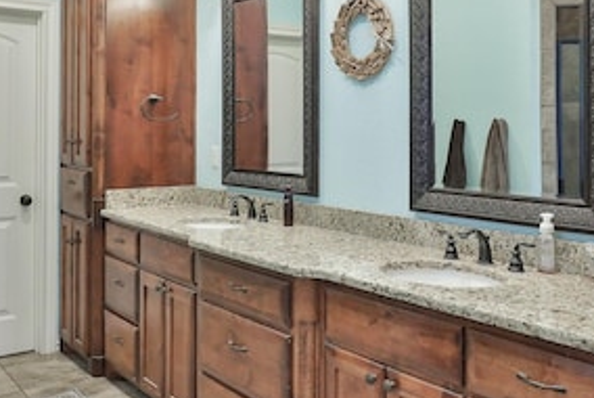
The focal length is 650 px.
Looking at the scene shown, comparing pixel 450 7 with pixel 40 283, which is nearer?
pixel 450 7

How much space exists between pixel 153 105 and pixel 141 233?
2.89 feet

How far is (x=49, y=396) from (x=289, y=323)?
184cm

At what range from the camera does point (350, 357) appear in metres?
2.11

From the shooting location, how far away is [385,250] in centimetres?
251

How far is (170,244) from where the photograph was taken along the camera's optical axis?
3006 mm

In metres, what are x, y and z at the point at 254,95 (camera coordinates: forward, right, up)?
(3.39, -0.23, 0.55)

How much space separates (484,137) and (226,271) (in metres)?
1.09

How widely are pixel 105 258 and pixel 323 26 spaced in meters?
1.79

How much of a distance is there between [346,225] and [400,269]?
63 cm

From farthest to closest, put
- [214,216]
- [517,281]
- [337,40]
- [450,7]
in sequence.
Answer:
[214,216]
[337,40]
[450,7]
[517,281]

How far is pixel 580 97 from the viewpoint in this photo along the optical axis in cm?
204

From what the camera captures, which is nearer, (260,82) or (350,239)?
(350,239)

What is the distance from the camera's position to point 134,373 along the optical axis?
340 cm

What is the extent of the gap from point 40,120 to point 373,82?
2.27m

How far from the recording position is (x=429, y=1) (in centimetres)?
244

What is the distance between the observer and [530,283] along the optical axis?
6.52 ft

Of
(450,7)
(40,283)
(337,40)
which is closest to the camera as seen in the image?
(450,7)

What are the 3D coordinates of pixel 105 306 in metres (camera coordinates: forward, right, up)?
(3.70, -1.06, -0.58)

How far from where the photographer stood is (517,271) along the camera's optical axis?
215 centimetres

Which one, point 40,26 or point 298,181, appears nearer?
point 298,181

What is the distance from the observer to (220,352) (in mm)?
2648

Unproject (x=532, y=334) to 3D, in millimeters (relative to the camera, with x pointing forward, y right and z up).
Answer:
(1566, 545, -306)
